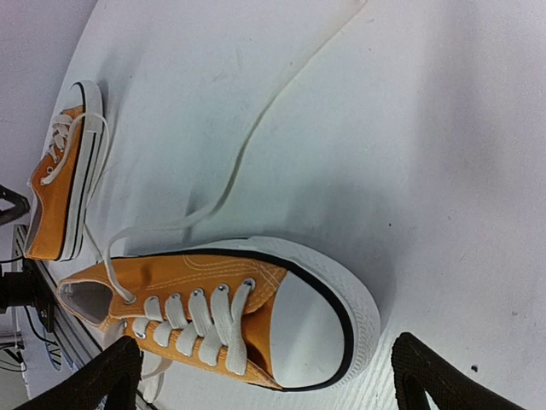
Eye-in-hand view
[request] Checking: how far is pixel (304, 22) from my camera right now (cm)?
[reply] 19.0
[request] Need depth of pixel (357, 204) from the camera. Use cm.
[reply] 16.1
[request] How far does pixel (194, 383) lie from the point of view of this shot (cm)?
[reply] 21.3
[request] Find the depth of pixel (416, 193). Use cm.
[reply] 14.4
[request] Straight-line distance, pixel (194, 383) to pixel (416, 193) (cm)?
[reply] 22.3
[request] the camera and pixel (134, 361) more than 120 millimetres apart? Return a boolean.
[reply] False
